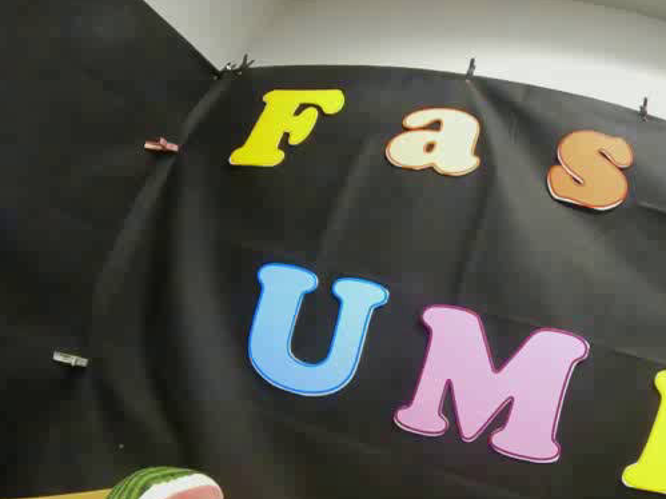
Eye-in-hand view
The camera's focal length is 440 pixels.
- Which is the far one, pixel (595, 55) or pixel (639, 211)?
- Pixel (595, 55)
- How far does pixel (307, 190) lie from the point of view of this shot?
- 1.164 m
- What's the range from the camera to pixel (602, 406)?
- 0.694 m
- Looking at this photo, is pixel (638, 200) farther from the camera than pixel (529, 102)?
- No
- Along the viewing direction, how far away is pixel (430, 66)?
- 1.310 m
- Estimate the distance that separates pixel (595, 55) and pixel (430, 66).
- 0.542 m
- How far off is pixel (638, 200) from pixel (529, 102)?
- 0.436 m
